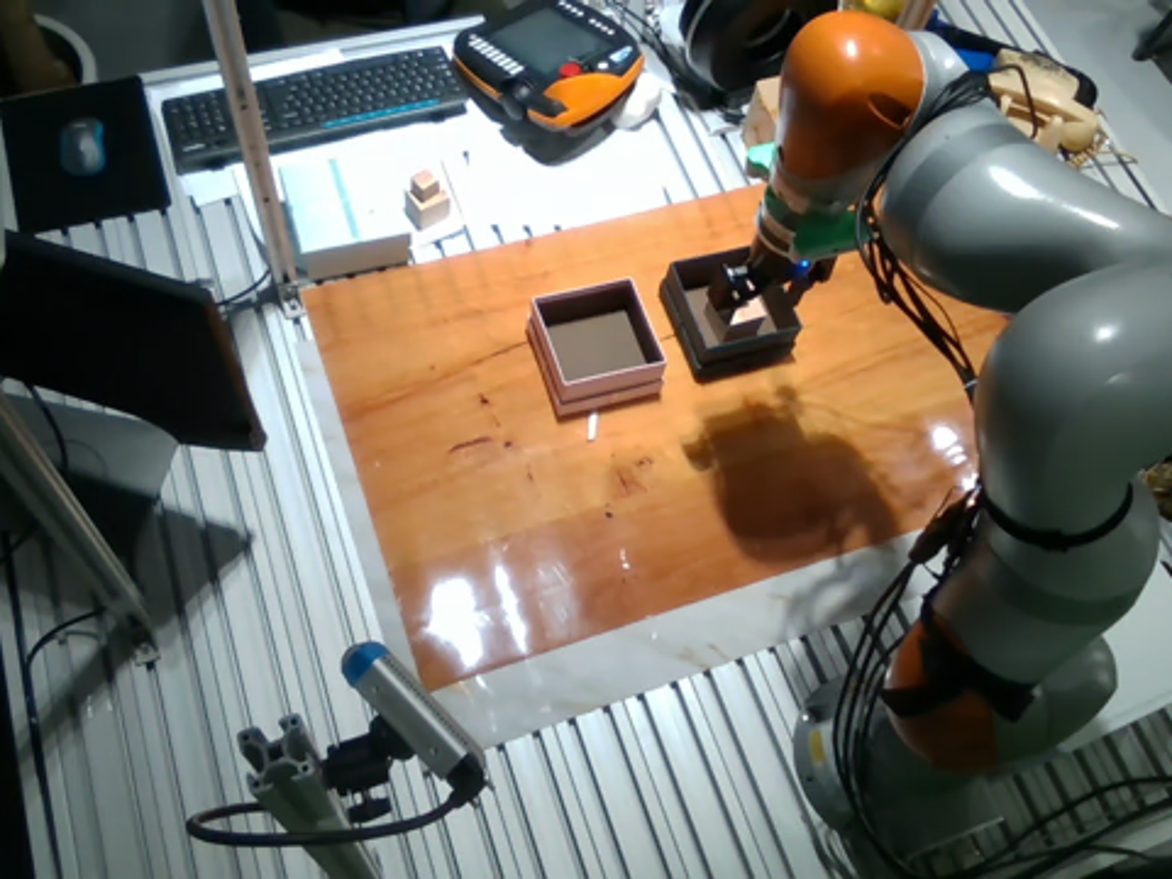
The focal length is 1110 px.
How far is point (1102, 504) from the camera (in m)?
0.76
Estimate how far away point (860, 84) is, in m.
0.95
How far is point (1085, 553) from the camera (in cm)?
80.2
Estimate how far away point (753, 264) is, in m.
1.24
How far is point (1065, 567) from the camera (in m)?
0.82
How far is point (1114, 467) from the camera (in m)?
0.73
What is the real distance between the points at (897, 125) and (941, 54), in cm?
8.5
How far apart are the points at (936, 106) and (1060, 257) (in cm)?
26.1
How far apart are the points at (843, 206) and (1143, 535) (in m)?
0.44
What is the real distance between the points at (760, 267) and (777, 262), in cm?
2.9
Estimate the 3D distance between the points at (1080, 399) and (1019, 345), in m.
0.06
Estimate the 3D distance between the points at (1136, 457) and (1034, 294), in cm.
16.7
